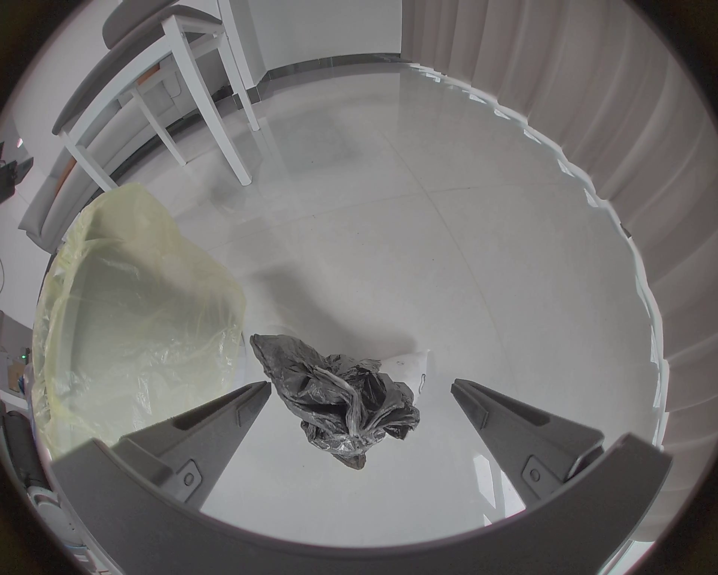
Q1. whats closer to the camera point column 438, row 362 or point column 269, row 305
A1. Point column 438, row 362.

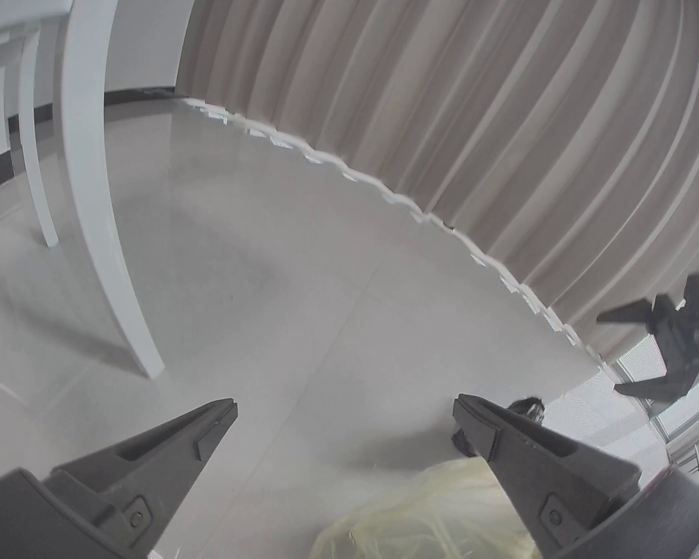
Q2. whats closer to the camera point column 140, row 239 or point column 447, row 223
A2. Point column 140, row 239.

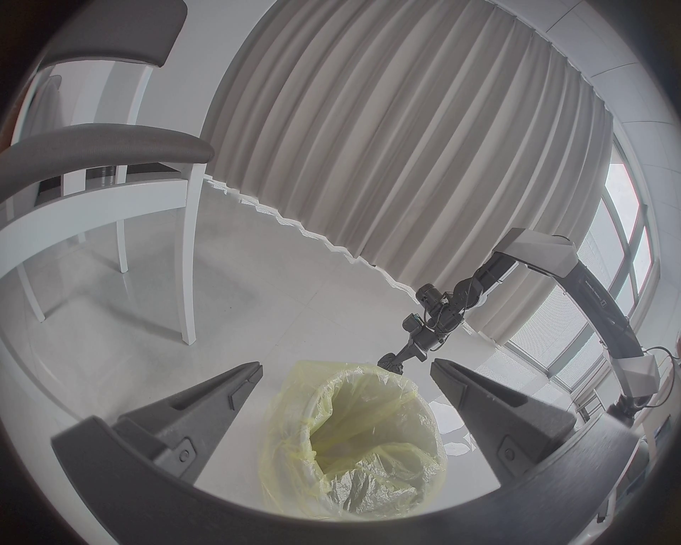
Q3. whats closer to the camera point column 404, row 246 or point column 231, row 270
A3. Point column 231, row 270.

